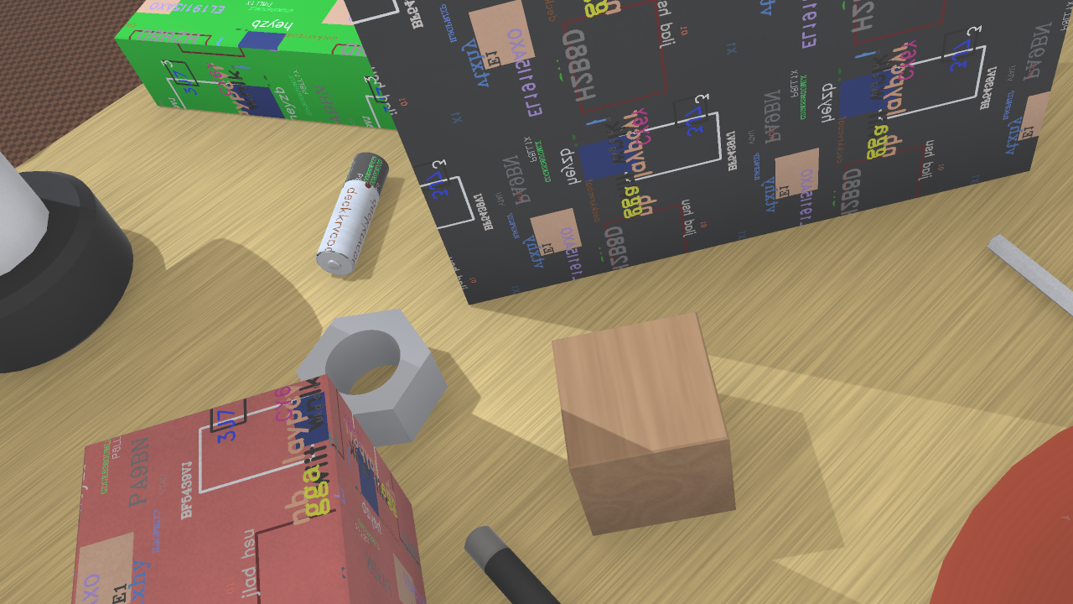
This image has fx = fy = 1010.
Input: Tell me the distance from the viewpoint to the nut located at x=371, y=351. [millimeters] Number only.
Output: 333
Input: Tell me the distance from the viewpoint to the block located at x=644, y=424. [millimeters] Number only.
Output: 259
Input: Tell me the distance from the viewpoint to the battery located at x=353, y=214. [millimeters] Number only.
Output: 369
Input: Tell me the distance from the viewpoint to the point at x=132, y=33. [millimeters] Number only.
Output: 424
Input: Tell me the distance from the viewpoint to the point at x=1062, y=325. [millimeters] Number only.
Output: 299
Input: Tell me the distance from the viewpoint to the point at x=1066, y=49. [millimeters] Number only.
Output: 367
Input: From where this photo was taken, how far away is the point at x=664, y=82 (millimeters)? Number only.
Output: 285
